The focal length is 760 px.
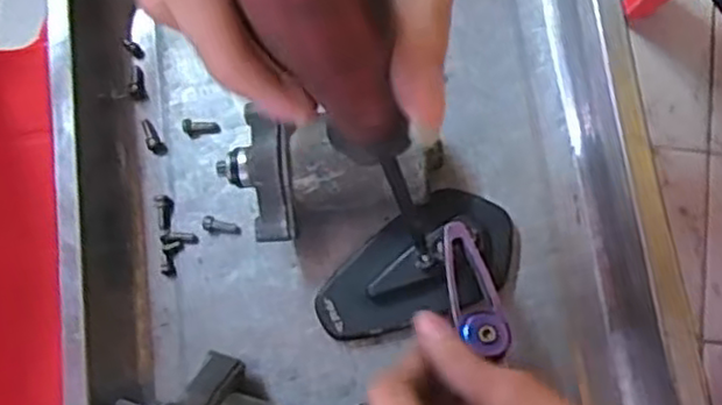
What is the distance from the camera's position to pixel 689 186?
82.5cm

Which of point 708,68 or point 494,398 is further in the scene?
point 708,68

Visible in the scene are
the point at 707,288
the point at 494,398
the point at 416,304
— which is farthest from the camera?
the point at 707,288

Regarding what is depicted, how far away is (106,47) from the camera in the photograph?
17.64 inches

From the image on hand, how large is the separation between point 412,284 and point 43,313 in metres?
0.215

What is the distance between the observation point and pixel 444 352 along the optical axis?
0.314 m

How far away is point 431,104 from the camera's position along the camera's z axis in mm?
194

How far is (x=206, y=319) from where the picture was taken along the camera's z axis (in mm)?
409

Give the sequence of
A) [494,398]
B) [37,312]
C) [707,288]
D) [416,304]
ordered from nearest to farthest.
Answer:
[494,398] → [416,304] → [37,312] → [707,288]

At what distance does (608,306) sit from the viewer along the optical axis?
0.382m

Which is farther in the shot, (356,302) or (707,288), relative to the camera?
(707,288)

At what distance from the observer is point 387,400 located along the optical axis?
0.950 ft

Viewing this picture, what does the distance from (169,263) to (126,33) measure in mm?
141

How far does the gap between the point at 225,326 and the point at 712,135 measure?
64.4 cm

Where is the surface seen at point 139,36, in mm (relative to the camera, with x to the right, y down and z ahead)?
(-129, -97, 443)

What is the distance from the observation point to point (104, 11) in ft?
1.440

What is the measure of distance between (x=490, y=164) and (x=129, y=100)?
20.9cm

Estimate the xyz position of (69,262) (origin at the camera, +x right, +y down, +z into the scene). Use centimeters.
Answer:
(-14.5, 3.0, 38.0)

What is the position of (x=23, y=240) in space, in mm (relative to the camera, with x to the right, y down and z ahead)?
(-194, 22, 438)

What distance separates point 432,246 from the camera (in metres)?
0.379

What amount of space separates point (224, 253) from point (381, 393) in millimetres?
151

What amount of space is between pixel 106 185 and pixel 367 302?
0.167 m
